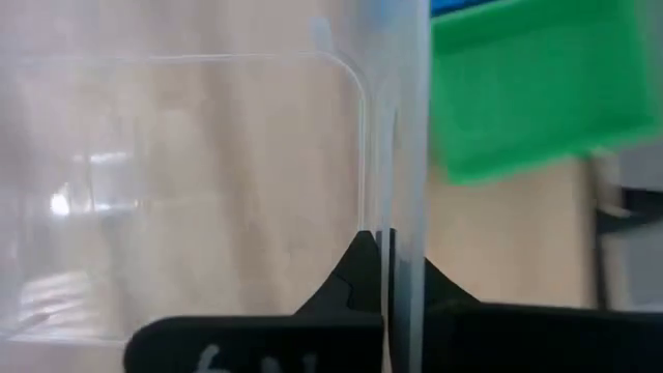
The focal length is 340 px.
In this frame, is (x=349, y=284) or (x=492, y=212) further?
(x=492, y=212)

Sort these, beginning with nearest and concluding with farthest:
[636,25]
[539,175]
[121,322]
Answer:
[636,25] → [539,175] → [121,322]

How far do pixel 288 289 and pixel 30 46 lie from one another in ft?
1.182

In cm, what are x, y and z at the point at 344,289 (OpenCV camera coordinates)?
(0.2, 2.0, 6.8)

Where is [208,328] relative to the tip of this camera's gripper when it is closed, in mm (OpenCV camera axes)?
(-24, -4, -73)

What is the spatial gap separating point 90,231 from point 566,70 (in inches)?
18.63

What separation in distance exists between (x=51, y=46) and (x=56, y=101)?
54mm

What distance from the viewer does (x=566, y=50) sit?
263 mm

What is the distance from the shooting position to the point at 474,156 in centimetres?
26.1

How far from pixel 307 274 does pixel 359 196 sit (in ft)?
0.330

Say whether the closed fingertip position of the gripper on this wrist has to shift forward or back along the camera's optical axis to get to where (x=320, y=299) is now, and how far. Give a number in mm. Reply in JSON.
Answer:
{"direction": "back", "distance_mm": 45}

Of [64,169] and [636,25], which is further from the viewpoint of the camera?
[64,169]

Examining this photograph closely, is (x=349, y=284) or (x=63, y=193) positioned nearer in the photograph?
(x=349, y=284)

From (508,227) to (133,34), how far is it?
1.353 ft

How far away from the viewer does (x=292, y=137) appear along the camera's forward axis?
0.349 metres

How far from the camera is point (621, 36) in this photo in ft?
0.793

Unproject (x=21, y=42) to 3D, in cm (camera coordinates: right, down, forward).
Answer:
(-31.5, -14.6, 33.7)

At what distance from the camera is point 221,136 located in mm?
348

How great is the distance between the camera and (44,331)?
0.367 metres

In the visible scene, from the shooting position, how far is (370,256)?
0.283 feet

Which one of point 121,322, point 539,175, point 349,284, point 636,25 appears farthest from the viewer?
point 121,322

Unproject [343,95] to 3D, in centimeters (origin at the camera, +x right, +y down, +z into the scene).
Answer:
(0.9, -9.5, 34.5)

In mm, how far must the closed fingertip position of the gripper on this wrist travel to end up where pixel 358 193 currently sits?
247

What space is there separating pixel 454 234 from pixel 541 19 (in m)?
0.187

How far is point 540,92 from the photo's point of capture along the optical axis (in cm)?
27.0

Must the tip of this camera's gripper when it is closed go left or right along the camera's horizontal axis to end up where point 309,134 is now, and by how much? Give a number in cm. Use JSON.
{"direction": "left", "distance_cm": 3.7}

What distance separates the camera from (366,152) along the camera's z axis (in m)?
0.351
